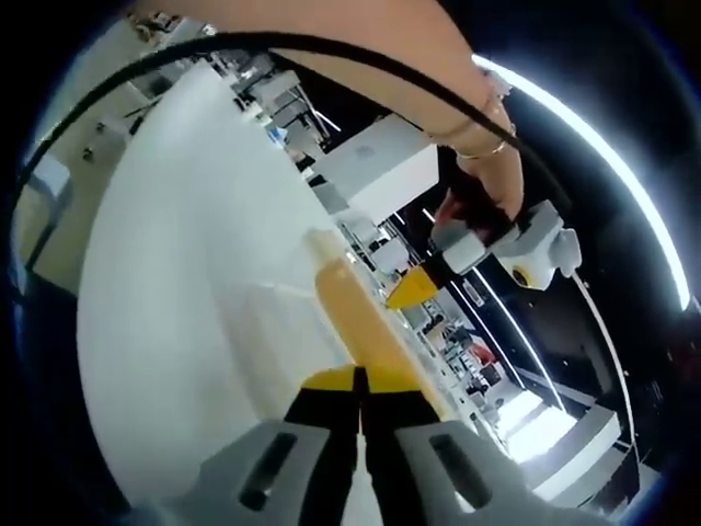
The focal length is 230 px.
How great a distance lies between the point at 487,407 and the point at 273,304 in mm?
4996

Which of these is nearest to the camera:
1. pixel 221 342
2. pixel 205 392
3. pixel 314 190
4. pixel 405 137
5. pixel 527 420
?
pixel 205 392

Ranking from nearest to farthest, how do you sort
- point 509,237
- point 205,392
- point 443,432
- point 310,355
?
point 443,432
point 205,392
point 509,237
point 310,355

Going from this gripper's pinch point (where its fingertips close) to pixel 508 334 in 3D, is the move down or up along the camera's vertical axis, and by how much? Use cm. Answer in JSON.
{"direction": "down", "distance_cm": 149.9}

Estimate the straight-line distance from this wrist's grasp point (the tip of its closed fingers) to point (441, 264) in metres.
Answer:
0.10

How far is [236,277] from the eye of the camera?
18.6cm

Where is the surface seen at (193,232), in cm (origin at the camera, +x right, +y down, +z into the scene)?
(-14.8, -2.9, 15.8)

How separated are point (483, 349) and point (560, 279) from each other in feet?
9.59

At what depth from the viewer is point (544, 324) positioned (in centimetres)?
312.6

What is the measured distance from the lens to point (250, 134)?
2.440 ft

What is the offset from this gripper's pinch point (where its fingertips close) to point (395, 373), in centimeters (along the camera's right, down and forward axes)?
(0.4, -0.5, -2.8)

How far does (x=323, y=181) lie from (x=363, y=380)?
3.08 m

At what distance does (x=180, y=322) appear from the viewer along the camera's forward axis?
0.10m

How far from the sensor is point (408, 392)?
3.23 inches

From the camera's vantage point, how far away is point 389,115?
3270mm

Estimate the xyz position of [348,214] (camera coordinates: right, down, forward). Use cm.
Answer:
(-21.5, -73.0, 319.6)

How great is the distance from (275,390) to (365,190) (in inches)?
120.15

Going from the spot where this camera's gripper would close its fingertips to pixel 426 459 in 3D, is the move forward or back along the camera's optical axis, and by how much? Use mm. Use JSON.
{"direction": "back", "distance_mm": 84}

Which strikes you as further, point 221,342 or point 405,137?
point 405,137

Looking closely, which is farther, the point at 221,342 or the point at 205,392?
the point at 221,342

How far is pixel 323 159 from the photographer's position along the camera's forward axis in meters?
3.33

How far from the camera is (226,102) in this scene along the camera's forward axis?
0.68m

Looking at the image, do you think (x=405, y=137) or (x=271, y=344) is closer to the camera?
(x=271, y=344)

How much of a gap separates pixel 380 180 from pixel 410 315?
6.036 feet

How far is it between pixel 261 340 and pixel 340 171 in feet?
10.90

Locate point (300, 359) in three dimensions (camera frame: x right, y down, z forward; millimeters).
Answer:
(-59, 87, 196)

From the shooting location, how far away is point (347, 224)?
3238mm
